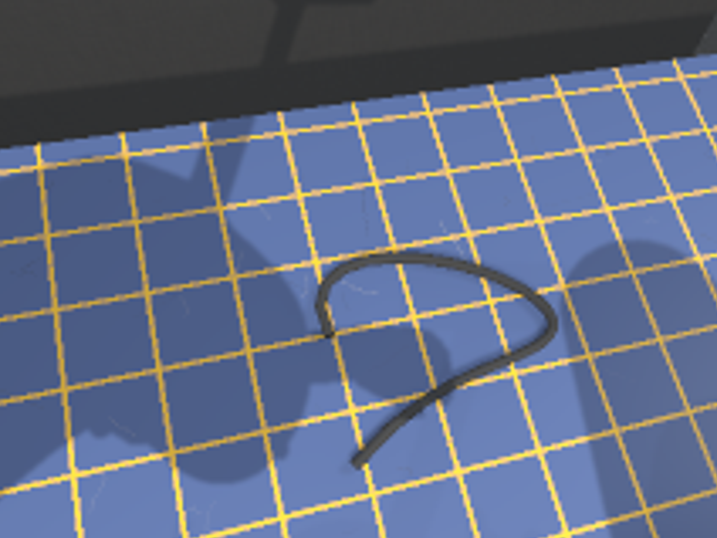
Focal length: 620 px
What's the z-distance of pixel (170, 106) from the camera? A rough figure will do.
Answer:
It's 0.64 m away.
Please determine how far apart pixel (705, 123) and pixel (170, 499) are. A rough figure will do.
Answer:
approx 0.29 m
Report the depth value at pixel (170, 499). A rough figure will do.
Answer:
Somewhere near 0.22 m.
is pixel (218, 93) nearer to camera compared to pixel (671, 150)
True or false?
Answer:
false
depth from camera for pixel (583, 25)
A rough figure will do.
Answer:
I'd estimate 0.64 m.
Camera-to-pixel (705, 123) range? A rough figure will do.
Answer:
Roughly 0.30 m from the viewpoint.
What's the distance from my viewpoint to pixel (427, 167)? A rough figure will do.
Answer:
Looks like 0.29 m.
